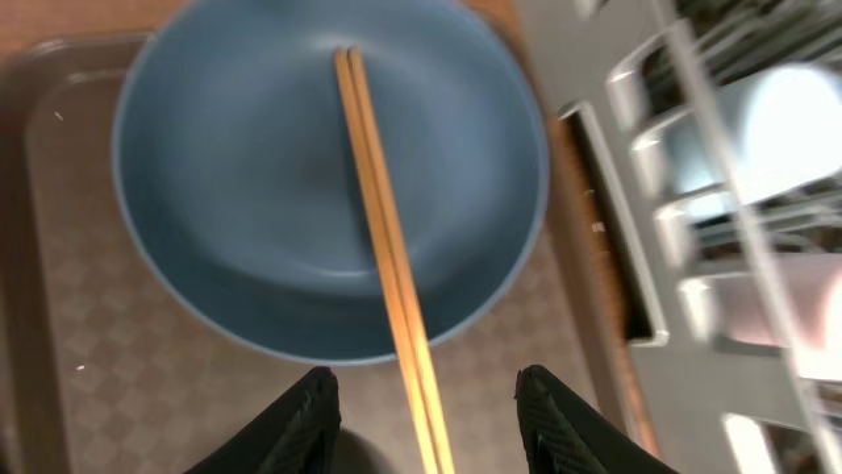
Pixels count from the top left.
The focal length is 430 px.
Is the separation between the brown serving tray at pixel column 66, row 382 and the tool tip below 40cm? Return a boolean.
true
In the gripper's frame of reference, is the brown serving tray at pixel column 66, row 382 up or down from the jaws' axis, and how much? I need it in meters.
down by 0.079
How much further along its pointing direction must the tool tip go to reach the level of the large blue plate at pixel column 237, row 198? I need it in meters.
0.146
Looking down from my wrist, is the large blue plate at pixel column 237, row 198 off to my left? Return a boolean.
true
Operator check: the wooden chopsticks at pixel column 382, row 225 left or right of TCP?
left
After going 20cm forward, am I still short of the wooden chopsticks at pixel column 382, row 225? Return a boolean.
false
